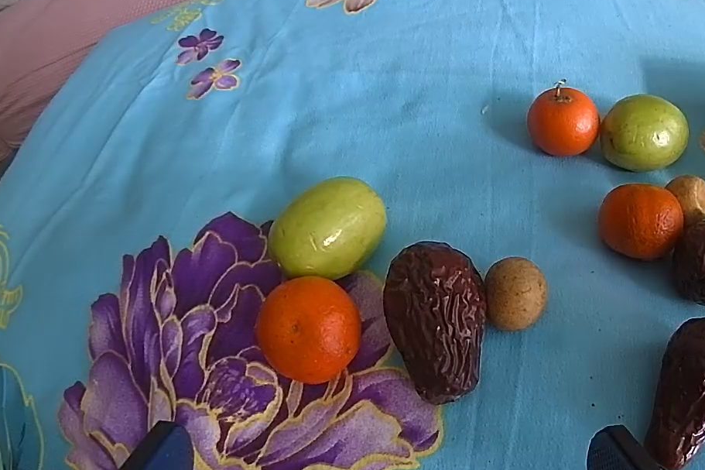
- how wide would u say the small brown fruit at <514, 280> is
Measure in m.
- about 0.022 m
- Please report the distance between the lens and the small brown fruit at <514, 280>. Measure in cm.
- about 16.0 cm
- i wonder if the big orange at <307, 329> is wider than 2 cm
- yes
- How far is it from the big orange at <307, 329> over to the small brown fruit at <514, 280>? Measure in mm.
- about 73 mm
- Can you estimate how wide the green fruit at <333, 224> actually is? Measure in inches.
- about 1.9 in
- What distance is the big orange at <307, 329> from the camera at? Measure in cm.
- about 15.8 cm
